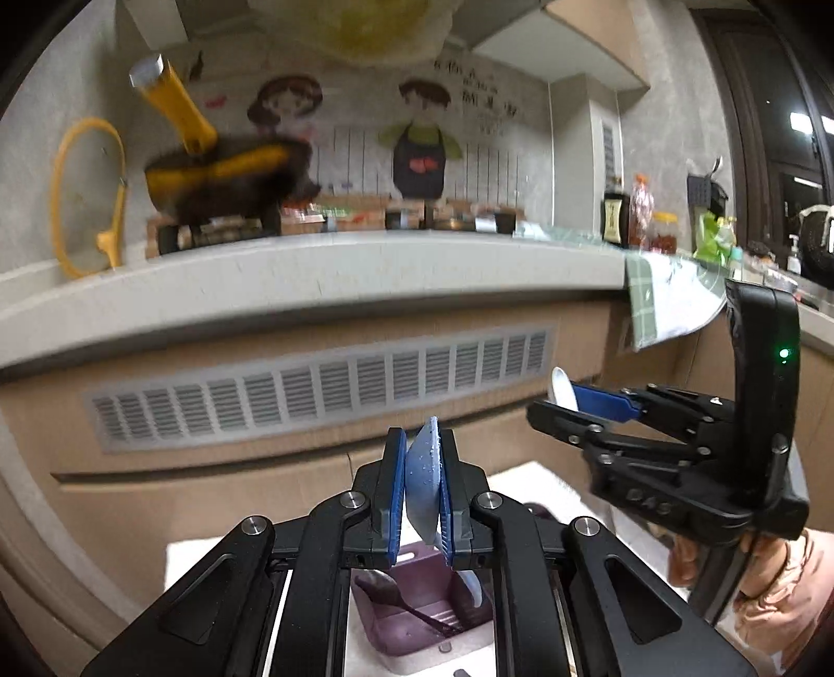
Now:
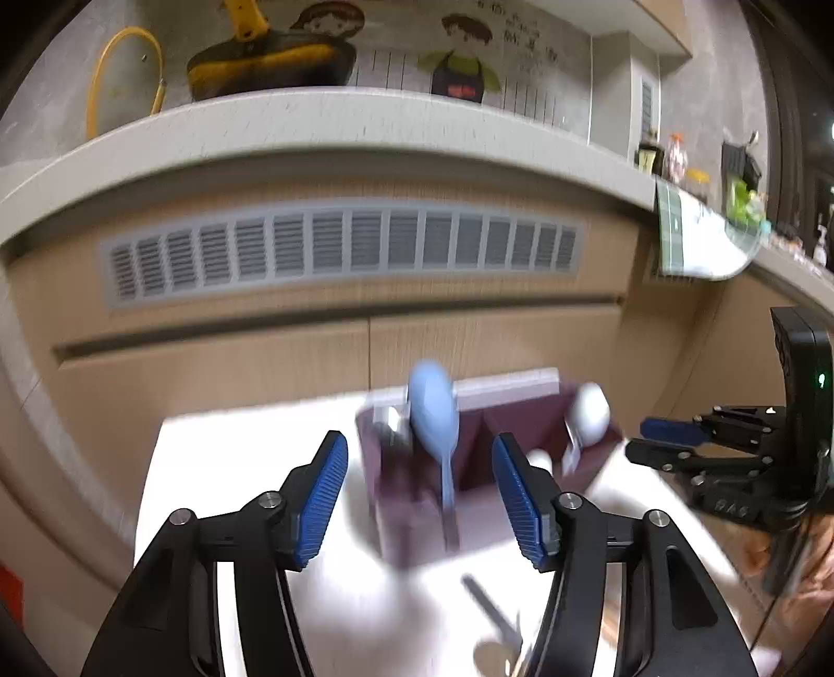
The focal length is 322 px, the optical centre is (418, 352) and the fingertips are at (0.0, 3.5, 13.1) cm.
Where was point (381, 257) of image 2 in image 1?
[353, 401]
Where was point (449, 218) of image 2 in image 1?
[416, 353]
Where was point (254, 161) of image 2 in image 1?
[215, 325]
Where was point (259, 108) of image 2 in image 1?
[211, 271]
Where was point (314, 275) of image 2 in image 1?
[292, 424]
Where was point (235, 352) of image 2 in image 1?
[227, 487]
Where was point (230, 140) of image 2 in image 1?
[188, 306]
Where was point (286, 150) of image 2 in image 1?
[244, 315]
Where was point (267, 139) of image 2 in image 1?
[224, 305]
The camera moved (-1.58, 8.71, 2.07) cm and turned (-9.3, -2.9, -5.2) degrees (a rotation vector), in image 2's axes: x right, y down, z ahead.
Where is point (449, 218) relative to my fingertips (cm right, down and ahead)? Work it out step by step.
Match in image 1: (416, 353)
Lens distortion: too large to triangulate
Estimated depth ≈ 31.2 cm
Right of the camera ≈ 3.3 cm
Down from the camera ≈ -13.8 cm
From the fingertips = (right, down, depth) − fingertips = (3.3, -13.8, 31.2) − (0.0, 3.5, 13.1) = (3.3, -17.3, 18.1) cm
Between the fingers? no
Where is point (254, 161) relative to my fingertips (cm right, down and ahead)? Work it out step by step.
Match in image 1: (215, 325)
Lens distortion: too large to triangulate
Estimated depth ≈ 22.2 cm
Right of the camera ≈ -14.6 cm
Down from the camera ≈ -17.0 cm
From the fingertips = (right, down, depth) − fingertips = (-14.6, -17.0, 22.2) − (0.0, 3.5, 13.1) = (-14.6, -20.5, 9.1) cm
Between the fingers? no
